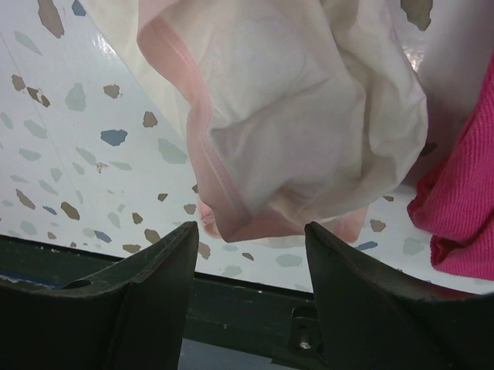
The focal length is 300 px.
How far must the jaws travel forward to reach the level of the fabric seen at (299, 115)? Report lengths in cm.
0.6 centimetres
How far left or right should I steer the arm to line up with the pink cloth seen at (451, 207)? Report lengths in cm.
right 8.0 centimetres
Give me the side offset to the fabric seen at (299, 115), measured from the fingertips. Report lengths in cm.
right 1.7 centimetres
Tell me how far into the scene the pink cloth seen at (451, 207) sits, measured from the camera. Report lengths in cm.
11.9 centimetres
